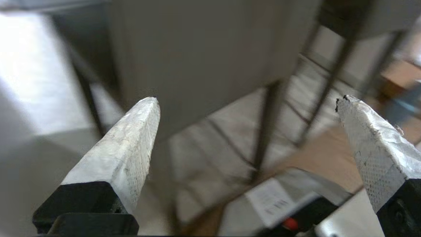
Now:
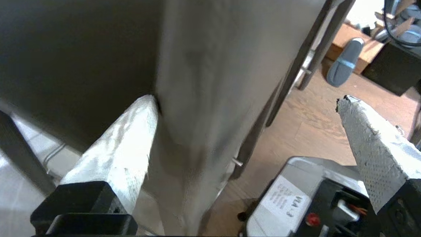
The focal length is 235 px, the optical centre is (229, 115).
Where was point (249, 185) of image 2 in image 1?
hidden
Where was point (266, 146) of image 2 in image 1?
[287, 165]
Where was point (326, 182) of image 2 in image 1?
[318, 202]
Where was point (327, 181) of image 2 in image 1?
[319, 201]
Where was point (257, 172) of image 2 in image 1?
hidden
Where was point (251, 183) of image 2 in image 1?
hidden
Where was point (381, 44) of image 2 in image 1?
out of view
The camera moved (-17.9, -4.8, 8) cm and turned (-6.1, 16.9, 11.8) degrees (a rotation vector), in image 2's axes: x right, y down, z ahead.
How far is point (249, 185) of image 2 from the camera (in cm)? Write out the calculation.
Same point in image 1: hidden, so can't triangulate
Depth by eye ≈ 83.5 cm
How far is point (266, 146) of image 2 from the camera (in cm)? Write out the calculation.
Same point in image 1: (287, 165)
Lens distortion: small
Corrected for the turn = (287, 165) rotated by (6.1, -16.9, -11.8) degrees = (223, 133)
Parallax in x = 223 - 266 = -43 px
Pixels from centre = 223 - 229 = -6 px
Depth = (focal length × move right - pixels from centre × move ahead) / parallax = (235 × (-17.9) - (-6) × 8) / (-43) = (-4206.5 - (-48)) / (-43) = -4158.5 / (-43) = 96.7 cm
